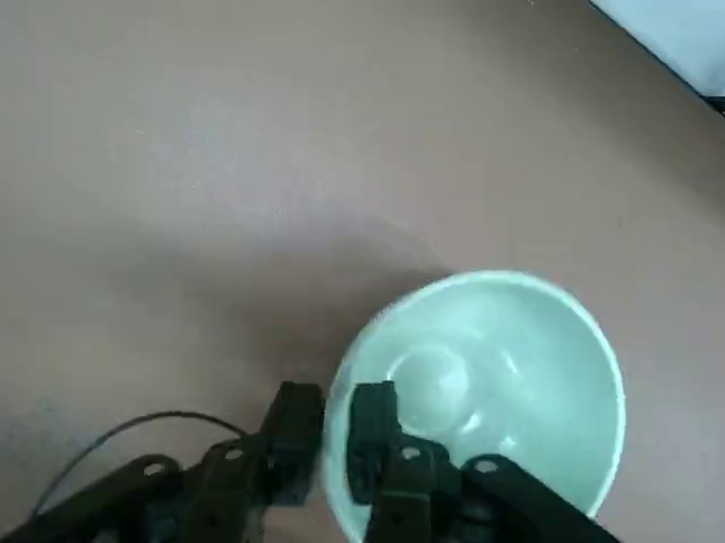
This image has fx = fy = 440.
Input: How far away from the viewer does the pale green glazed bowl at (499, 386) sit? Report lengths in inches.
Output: 7.6 in
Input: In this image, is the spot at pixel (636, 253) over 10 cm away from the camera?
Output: Yep
